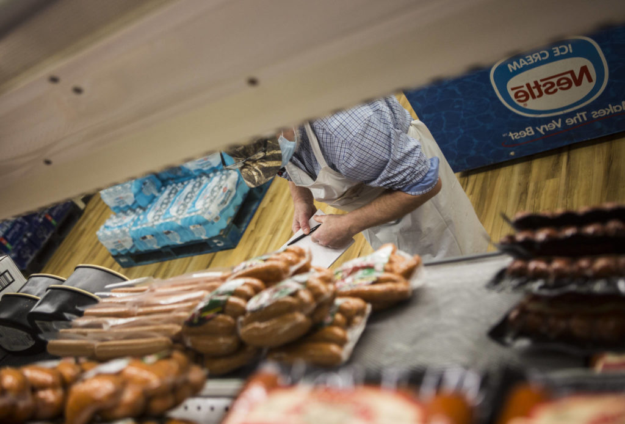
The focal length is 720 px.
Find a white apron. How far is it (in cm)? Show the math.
Location: (415, 227)
Opposite edges: (288, 163), (487, 238)
Apparent size = √((487 - 288)² + (238 - 163)²) = 213 px
Actual size ≈ 72.1 cm
Distance from the camera = focal length · actual size / apparent size = 720 · 72.1 / 213 = 243.7 cm
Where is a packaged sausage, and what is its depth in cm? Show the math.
Location: (329, 336)
Opposite edges: (278, 361), (370, 308)
Apparent size = √((370 - 278)² + (361 - 308)²) = 106 px
Actual size ≈ 21.2 cm
Distance from the camera = focal length · actual size / apparent size = 720 · 21.2 / 106 = 144.0 cm
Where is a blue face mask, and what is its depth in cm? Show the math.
Location: (287, 149)
Opposite edges: (284, 167), (295, 131)
Apparent size = √((295 - 284)² + (167 - 131)²) = 38 px
Actual size ≈ 11.3 cm
Distance from the camera = focal length · actual size / apparent size = 720 · 11.3 / 38 = 214.1 cm
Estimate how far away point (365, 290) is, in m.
1.521
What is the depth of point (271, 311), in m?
1.397
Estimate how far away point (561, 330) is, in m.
1.251
